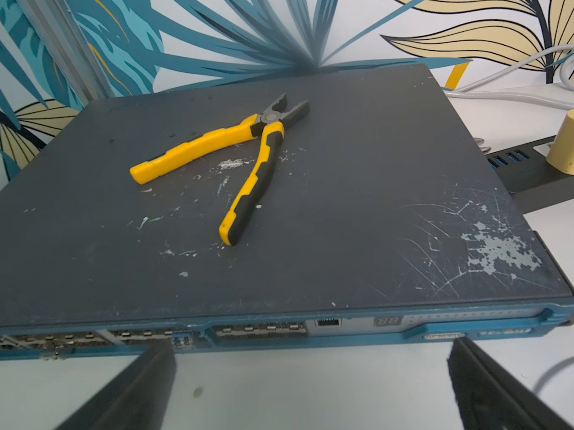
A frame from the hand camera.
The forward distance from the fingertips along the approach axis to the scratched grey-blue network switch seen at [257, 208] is 12.7cm.
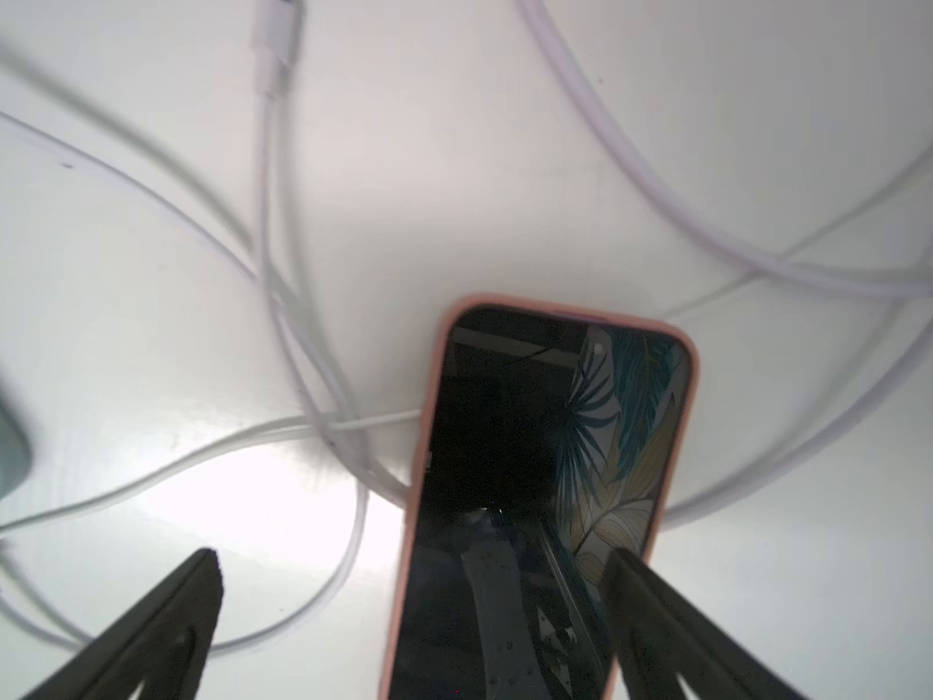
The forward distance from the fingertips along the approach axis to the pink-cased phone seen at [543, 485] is 2.4cm.
